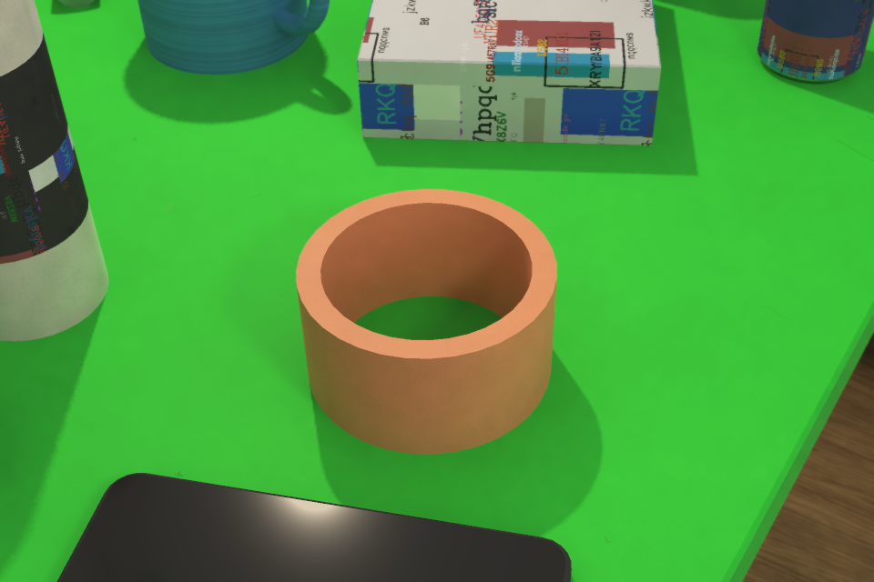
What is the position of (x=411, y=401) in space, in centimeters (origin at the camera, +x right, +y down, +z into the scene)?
(-0.9, 3.8, 40.2)

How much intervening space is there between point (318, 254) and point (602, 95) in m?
0.18

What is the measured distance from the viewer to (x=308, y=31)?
59.8 cm

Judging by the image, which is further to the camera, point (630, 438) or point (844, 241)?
point (844, 241)

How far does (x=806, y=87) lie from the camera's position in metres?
0.60

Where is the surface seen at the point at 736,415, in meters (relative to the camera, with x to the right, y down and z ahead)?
(0.110, 0.045, 0.431)

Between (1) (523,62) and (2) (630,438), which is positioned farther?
(1) (523,62)

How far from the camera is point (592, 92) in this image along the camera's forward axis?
0.54 metres

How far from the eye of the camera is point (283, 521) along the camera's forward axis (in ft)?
1.28

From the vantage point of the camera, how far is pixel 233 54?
61.0cm

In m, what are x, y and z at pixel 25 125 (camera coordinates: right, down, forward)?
(-0.145, -0.058, 0.415)

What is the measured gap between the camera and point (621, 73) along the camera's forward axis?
53.5 cm

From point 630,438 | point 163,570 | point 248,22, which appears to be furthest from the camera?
point 248,22

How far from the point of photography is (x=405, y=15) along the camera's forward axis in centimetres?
57.1

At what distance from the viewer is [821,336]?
46.1 centimetres

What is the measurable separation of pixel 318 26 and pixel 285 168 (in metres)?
0.09

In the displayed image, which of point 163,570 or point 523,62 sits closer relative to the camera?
point 163,570

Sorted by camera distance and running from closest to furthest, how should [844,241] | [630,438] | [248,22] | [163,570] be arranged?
[163,570] → [630,438] → [844,241] → [248,22]

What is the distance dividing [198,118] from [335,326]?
226mm

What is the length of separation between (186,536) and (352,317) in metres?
0.12

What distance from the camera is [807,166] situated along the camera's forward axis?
54.6 centimetres

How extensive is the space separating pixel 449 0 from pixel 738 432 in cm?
27.0

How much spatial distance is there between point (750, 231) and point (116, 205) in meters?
0.28
